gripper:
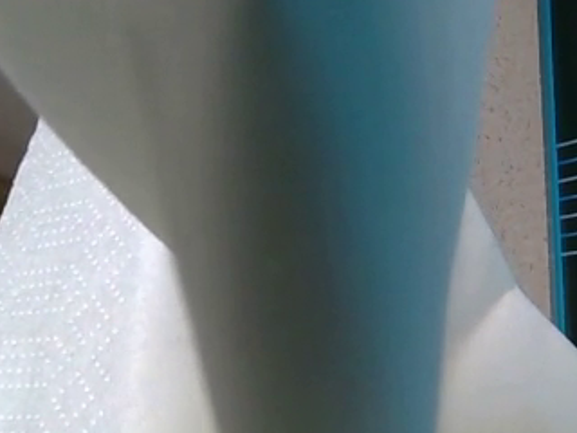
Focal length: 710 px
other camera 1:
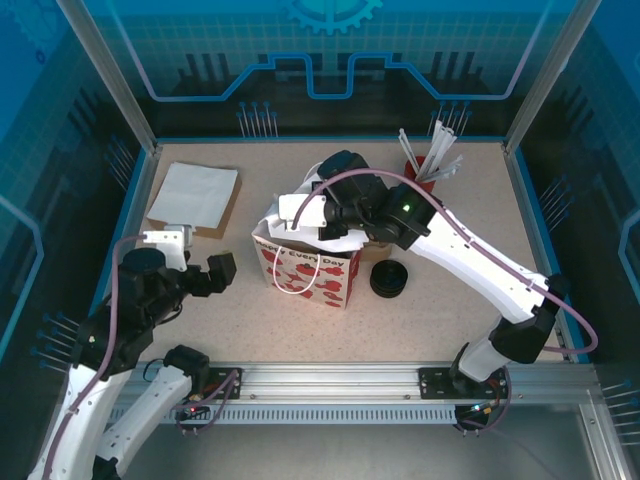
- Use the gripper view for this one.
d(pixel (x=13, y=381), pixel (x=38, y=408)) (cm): 0.7
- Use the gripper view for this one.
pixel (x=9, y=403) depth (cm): 11.8
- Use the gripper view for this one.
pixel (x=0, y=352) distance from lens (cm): 12.2
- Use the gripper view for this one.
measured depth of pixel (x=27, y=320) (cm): 12.5
